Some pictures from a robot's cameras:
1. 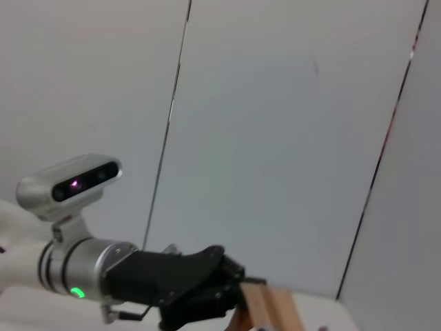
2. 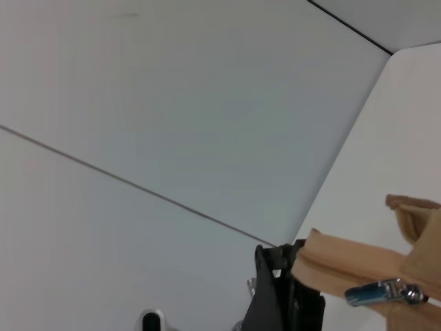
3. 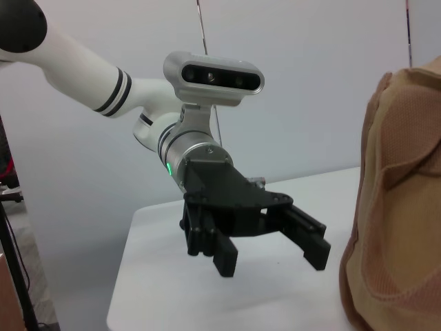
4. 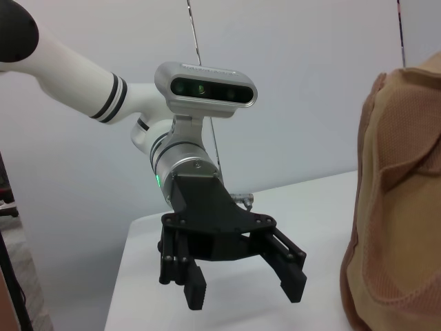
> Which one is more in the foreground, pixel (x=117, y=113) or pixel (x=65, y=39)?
Closer: pixel (x=117, y=113)
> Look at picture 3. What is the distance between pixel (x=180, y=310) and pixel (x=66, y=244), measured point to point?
About 50.6 cm.
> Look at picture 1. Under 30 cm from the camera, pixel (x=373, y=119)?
No
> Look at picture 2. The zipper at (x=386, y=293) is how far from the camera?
23.7 cm or so.
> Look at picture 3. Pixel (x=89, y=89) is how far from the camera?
About 46.5 cm from the camera.
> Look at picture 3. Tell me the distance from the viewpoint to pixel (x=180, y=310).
It's about 42.7 cm away.
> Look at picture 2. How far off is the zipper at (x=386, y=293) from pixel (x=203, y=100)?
Roughly 50.6 cm.
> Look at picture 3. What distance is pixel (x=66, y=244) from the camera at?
Close to 85.1 cm.
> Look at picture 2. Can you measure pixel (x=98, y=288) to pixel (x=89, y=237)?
Roughly 9.3 cm in a straight line.
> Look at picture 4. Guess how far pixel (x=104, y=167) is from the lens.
It's roughly 81.1 cm from the lens.
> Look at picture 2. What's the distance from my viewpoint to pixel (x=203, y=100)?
I'd estimate 69.3 cm.
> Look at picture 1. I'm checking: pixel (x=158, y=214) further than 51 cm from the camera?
Yes
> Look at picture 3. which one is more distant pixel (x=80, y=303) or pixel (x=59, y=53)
Probably pixel (x=80, y=303).
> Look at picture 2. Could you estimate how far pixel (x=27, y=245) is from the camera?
Approximately 67.1 cm.
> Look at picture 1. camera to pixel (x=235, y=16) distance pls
Its depth is about 70.8 cm.
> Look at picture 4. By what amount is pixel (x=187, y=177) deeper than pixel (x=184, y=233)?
Around 8.6 cm, I think.
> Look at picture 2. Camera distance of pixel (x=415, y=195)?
I'd estimate 54.2 cm.
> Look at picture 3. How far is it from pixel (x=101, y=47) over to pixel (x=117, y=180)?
25.5 cm
